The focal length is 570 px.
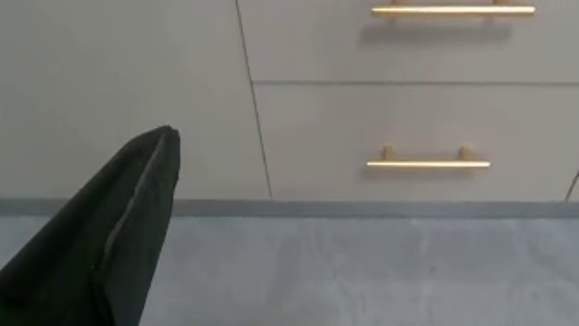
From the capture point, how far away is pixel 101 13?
586mm

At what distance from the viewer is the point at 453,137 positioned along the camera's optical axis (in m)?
0.700

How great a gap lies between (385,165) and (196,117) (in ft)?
0.811

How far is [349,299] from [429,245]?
138mm

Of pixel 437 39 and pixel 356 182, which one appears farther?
pixel 356 182

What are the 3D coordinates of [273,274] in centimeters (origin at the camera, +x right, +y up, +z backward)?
(-2.0, -15.4, -79.2)

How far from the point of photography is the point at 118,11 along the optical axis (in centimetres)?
58.3

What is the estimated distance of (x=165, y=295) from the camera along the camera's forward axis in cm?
79.6

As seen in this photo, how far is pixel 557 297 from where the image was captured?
723mm

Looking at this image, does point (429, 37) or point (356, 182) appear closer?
point (429, 37)

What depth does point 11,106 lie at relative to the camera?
70.4 centimetres

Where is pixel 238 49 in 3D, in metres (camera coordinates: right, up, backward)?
(-0.052, 0.121, -0.610)

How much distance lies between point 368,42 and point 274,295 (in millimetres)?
370

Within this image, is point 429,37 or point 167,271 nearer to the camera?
point 429,37

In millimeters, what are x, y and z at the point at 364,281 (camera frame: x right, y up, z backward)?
(104, -161, -767)

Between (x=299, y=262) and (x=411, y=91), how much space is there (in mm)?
299

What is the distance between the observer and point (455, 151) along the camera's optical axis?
72.2 centimetres

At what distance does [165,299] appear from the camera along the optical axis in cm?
79.2

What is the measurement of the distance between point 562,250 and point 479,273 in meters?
0.127

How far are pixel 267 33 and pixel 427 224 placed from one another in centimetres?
38.3

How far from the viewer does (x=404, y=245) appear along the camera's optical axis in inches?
31.23
